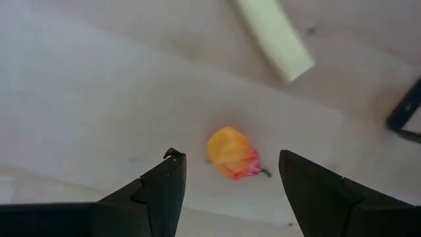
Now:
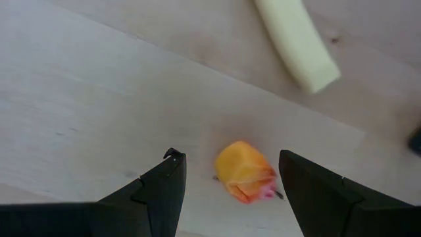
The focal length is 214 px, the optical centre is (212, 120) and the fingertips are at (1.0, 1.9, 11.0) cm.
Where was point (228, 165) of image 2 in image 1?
[215, 147]
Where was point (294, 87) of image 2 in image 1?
[274, 76]
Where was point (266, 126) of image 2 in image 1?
[250, 111]
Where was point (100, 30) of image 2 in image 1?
[100, 36]
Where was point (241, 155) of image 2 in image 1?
[228, 138]
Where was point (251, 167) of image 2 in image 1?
[234, 147]
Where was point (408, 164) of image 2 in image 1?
[387, 143]
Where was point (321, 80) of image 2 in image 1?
[296, 70]
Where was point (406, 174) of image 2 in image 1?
[385, 152]
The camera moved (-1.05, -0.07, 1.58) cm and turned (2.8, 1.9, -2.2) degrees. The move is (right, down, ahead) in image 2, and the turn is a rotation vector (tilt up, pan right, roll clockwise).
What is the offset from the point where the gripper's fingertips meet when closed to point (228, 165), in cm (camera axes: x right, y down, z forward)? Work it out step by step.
In image 1: (215, 147)
Lens distortion: small
Without the rotation = (215, 147) rotated by (-2.8, -1.9, 2.2) degrees = (207, 158)
Parallax in x = 207 − 228 = -21 px
Pixels from centre = 207 − 212 = -5 px
Depth = (focal length × move right − pixels from centre × move ahead) ÷ parallax = (214 × (-1.05) − (-5) × 1.58) ÷ (-21) = (-224.7 − (-7.9)) ÷ (-21) = -216.8 ÷ (-21) = 10.3 cm
Right of the camera = (x − centre x) × depth ÷ focal length = (228 − 212) × 10.3 ÷ 214 = 0.8 cm
Down from the camera = (y − centre y) × depth ÷ focal length = (165 − 120) × 10.3 ÷ 214 = 2.2 cm
Offset = (right, down, depth) − fingertips = (0.8, 2.2, 10.3) − (1.0, 1.9, 11.0) = (-0.2, 0.3, -0.7) cm
Would the fingertips close on that exact spot? yes
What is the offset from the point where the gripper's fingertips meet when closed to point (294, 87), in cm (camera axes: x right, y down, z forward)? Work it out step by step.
In image 1: (274, 76)
Lens distortion: small
Without the rotation = (274, 76) rotated by (-2.8, -1.9, 2.2) degrees = (267, 89)
Parallax in x = 267 − 294 = -27 px
Pixels from centre = 267 − 212 = 55 px
Depth = (focal length × move right − pixels from centre × move ahead) ÷ parallax = (214 × (-1.05) − 55 × 1.58) ÷ (-27) = (-224.7 − 86.9) ÷ (-27) = -311.6 ÷ (-27) = 11.5 cm
Right of the camera = (x − centre x) × depth ÷ focal length = (294 − 212) × 11.5 ÷ 214 = 4.4 cm
Down from the camera = (y − centre y) × depth ÷ focal length = (87 − 120) × 11.5 ÷ 214 = -1.8 cm
Offset = (right, down, depth) − fingertips = (4.4, -1.8, 11.5) − (1.0, 1.9, 11.0) = (3.4, -3.7, 0.5) cm
Would the fingertips close on that exact spot? no
